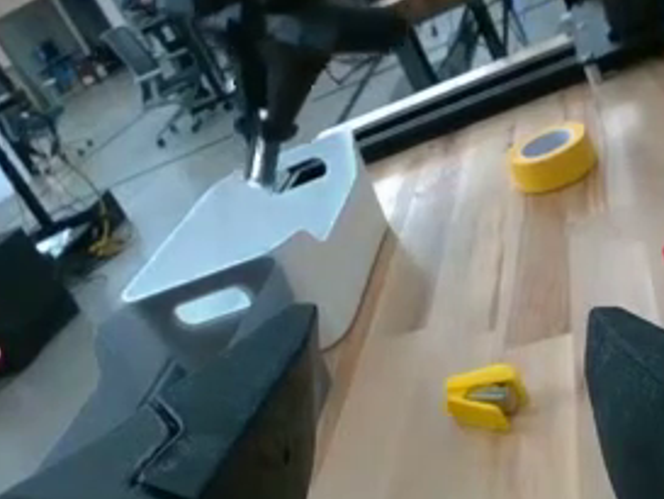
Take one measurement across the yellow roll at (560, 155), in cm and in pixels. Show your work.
Real span ≈ 6.1 cm
Opposite edges: (511, 176), (589, 143)
Span in pixels = sqrt((589 - 511)^2 + (176 - 143)^2) = 85 px
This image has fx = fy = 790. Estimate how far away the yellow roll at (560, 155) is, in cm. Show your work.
Depth = focal length * real span / span in pixels = 790 * 6.1 / 85 = 56.7 cm
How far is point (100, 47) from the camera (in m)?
5.07
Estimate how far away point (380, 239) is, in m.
0.62
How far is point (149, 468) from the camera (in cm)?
6.3
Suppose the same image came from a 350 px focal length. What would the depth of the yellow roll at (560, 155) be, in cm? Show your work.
Depth = focal length * real span / span in pixels = 350 * 6.1 / 85 = 25.1 cm
